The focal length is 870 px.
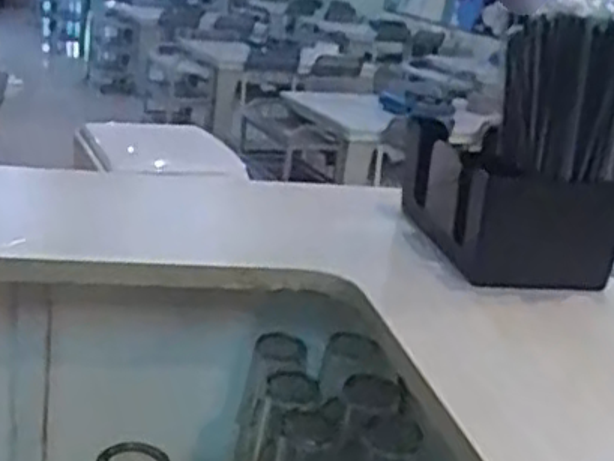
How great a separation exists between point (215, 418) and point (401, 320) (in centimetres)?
31.3

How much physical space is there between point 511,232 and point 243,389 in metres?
0.349

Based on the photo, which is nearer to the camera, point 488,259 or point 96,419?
point 488,259

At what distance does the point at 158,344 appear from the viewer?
3.006ft

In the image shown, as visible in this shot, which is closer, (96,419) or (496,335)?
(496,335)

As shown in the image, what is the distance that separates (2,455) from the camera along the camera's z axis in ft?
3.119

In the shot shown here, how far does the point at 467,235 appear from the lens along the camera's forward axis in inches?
30.81

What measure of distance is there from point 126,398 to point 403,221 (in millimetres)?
356

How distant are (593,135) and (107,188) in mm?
528

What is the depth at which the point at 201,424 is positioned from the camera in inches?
37.74

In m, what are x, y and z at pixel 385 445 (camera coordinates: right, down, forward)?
(0.070, 0.194, 0.788)

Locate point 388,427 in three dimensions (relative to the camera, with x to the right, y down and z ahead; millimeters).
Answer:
(73, 179, 794)

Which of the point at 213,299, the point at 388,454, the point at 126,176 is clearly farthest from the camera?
the point at 126,176

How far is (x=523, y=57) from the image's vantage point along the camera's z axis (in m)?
0.774

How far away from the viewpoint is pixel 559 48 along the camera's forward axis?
0.734 m

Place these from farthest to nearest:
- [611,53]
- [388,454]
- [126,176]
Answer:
[126,176]
[388,454]
[611,53]

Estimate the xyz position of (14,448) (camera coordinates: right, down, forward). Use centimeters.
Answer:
(-32.3, 24.1, 94.9)

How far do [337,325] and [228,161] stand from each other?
1.961 ft

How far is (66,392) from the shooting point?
0.927 m

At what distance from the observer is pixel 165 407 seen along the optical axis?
37.31 inches

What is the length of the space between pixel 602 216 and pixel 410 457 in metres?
0.275

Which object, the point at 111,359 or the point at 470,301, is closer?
the point at 470,301

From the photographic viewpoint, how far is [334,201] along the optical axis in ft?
3.576
